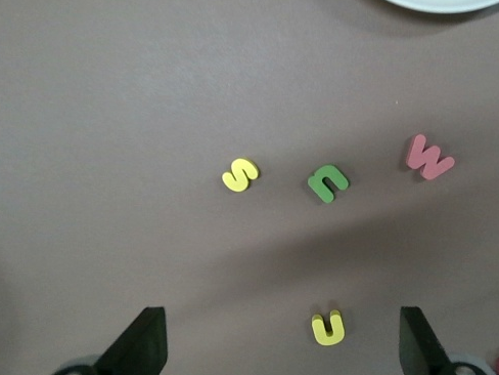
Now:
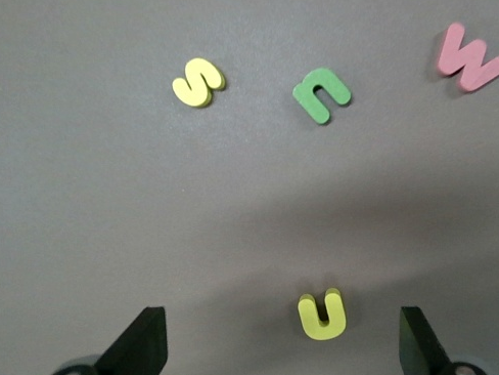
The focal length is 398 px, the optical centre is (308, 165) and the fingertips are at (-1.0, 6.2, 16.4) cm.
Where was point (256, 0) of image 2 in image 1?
[282, 118]
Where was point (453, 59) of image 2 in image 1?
[418, 159]
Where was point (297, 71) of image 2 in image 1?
[311, 167]
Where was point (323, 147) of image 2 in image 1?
[328, 216]
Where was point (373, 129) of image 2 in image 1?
[363, 205]
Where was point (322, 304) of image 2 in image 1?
[328, 321]
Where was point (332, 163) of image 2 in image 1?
[335, 228]
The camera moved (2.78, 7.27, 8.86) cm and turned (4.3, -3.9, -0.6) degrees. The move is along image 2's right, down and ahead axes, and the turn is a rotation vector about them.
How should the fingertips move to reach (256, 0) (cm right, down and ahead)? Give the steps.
Same point in image 1: (282, 118)
Lens distortion: small
Corrected for the turn = (282, 118) rotated by (-4.3, 3.9, 0.6) degrees = (310, 148)
Parallax in y = 148 - 0 = 148 px
Pixels from centre = 148 - 165 = -17 px
Depth = (focal length * move down - pixels from centre * move ahead) / parallax = (398 * 7.27 - (-17) * 8.86) / 148 = (2893.46 - (-150.62)) / 148 = 3044.08 / 148 = 20.6 cm
Right of the camera = (x - centre x) * depth / focal length = (256 - 308) * 20.6 / 398 = -2.7 cm
Down from the camera = (y - centre y) * depth / focal length = (0 - 165) * 20.6 / 398 = -8.5 cm
From the fingertips = (right, down, depth) - fingertips = (-2.7, -8.5, 20.6) - (-1.0, 6.2, 16.4) = (-1.7, -14.7, 4.2) cm
If I closed now, would that point be between the fingertips? no
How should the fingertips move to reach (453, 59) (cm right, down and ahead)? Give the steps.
Same point in image 1: (418, 159)
Lens distortion: small
Corrected for the turn = (418, 159) rotated by (-4.3, 3.9, 0.6) degrees = (448, 190)
Parallax in y = 190 - 59 = 131 px
Pixels from centre = 190 - 165 = 25 px
Depth = (focal length * move down - pixels from centre * move ahead) / parallax = (398 * 7.27 - 25 * 8.86) / 131 = (2893.46 - 221.5) / 131 = 2671.96 / 131 = 20.4 cm
Right of the camera = (x - centre x) * depth / focal length = (453 - 308) * 20.4 / 398 = 7.4 cm
Down from the camera = (y - centre y) * depth / focal length = (59 - 165) * 20.4 / 398 = -5.4 cm
From the fingertips = (right, down, depth) - fingertips = (7.4, -5.4, 20.4) - (-1.0, 6.2, 16.4) = (8.4, -11.6, 4.0) cm
If I closed now, would that point be between the fingertips? no
